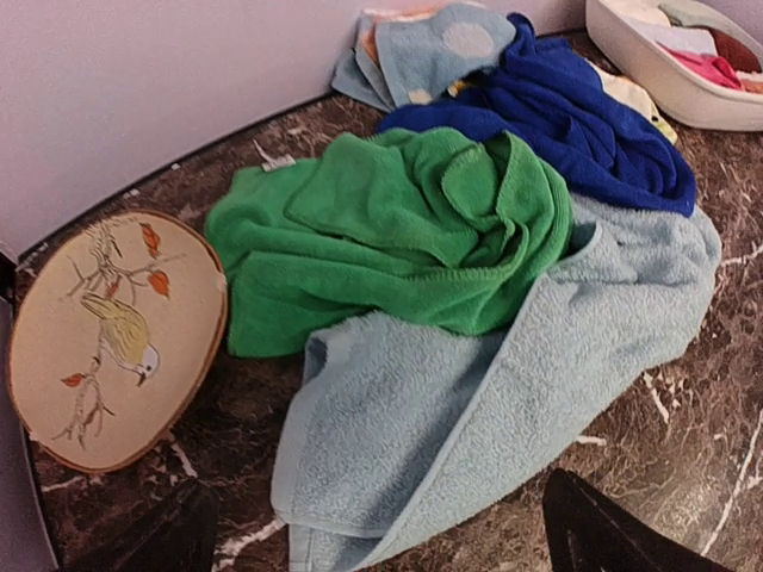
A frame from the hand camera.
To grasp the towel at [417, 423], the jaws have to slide right.
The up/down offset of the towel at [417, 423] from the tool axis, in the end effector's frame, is 8 centimetres down.
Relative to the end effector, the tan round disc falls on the left.
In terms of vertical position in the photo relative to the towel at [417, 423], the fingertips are further down.
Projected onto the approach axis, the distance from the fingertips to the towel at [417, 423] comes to 11 centimetres.
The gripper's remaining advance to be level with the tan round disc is 15 centimetres.
